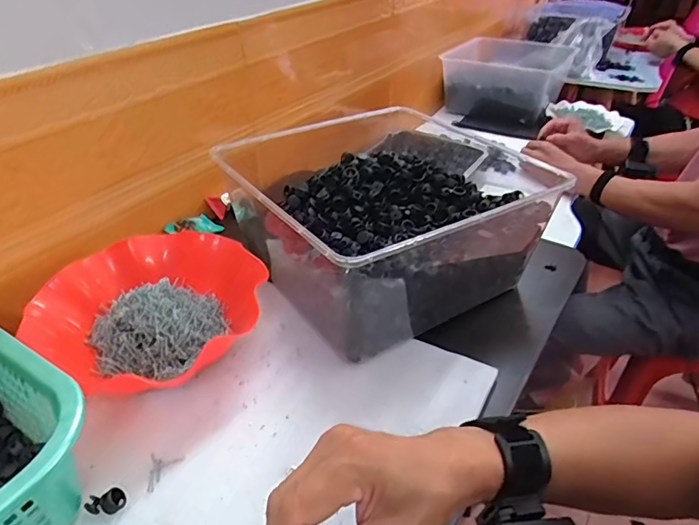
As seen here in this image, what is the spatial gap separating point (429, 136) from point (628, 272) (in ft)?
1.719

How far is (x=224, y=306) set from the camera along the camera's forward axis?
21.00 inches

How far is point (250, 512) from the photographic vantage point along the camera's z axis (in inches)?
14.45

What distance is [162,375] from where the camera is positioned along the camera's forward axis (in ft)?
1.467

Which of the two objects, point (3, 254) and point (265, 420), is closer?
point (265, 420)

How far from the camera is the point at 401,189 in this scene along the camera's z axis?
0.636 metres

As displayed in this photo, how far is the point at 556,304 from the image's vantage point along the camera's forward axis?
558mm

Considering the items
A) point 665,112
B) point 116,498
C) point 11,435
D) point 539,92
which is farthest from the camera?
point 665,112

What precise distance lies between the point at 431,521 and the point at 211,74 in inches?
25.78

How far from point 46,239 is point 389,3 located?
0.834 m

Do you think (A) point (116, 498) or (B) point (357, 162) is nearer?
(A) point (116, 498)

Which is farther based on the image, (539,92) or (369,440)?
(539,92)

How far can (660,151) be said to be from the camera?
105.9 centimetres

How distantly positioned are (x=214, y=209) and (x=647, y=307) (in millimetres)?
807

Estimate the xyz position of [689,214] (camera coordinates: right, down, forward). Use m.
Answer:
(0.568, -0.081, 0.803)

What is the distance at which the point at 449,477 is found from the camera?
28.4 cm

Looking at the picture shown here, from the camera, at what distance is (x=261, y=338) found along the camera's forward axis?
519mm

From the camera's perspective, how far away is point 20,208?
52.1 centimetres

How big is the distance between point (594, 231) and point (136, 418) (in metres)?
1.164

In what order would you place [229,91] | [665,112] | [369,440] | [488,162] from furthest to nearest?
[665,112] > [488,162] > [229,91] > [369,440]

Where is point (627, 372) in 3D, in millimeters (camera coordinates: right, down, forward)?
(708, 279, 1222)

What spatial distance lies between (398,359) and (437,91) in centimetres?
110.1

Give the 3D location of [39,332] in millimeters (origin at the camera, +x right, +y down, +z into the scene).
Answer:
(-296, 67, 459)
